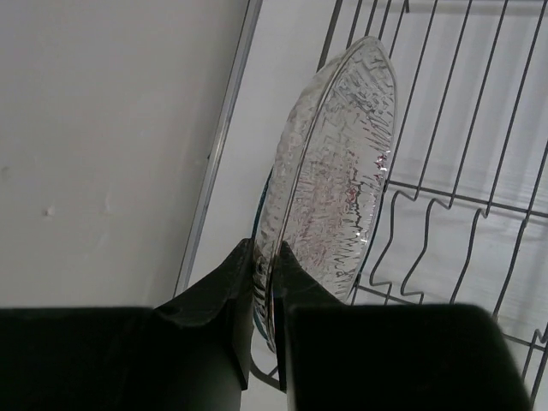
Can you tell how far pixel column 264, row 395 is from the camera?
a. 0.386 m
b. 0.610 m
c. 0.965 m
a. 0.386 m
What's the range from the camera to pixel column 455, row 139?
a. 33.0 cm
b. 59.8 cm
a. 33.0 cm
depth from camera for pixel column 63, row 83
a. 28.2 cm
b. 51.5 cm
a. 28.2 cm
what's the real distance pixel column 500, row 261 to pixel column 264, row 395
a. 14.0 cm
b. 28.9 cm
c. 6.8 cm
b. 28.9 cm
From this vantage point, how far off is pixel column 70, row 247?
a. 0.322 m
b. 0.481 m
a. 0.322 m
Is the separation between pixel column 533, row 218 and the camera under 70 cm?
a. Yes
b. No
a. Yes
